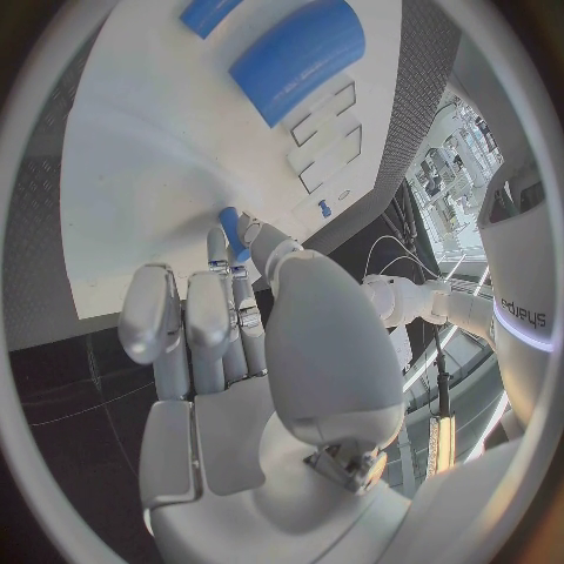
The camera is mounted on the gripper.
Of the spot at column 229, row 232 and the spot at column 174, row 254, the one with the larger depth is the spot at column 174, row 254.
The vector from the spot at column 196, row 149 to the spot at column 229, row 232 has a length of 0.058 m.
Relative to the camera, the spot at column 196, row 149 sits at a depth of 0.078 m.
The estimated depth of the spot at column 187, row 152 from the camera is 0.076 m.
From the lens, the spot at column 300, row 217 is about 0.238 m away.
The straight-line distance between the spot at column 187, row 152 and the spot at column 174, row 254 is 0.102 m.
